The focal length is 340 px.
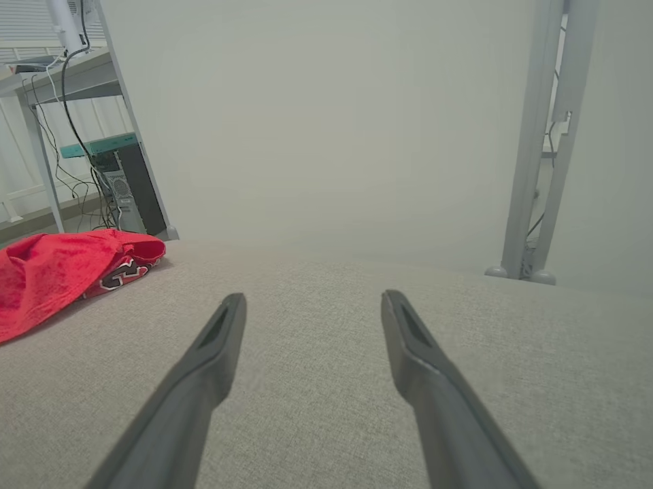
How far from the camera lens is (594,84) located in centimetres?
46.9

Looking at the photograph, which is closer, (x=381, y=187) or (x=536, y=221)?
(x=536, y=221)

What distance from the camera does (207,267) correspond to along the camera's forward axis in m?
0.438

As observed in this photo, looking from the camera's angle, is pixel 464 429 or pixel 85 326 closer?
pixel 464 429

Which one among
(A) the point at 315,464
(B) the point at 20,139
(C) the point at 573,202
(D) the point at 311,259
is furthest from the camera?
(B) the point at 20,139

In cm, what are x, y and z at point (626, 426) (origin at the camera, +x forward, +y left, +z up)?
(19.0, -16.8, -10.3)

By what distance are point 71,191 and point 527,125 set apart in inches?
78.94

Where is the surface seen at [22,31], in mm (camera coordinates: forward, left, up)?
(1714, 1708, 1205)

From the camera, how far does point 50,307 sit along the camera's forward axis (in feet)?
1.130

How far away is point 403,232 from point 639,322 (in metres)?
0.439

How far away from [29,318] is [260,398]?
29.0 centimetres

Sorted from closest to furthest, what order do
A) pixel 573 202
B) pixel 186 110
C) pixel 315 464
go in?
pixel 315 464 < pixel 573 202 < pixel 186 110

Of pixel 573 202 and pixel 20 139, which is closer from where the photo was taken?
pixel 573 202

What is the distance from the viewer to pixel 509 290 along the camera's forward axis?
0.337 m

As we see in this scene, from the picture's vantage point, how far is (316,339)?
27.8cm

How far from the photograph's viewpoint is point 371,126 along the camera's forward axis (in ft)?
2.087

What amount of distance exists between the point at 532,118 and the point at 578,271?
267mm

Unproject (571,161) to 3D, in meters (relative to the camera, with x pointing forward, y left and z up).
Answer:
(0.520, -0.369, 0.125)

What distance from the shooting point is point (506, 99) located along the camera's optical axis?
523 mm

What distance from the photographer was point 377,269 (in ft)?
1.301

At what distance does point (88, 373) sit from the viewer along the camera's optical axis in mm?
268

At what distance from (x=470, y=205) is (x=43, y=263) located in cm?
63.5

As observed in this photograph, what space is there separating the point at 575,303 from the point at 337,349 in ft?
0.721
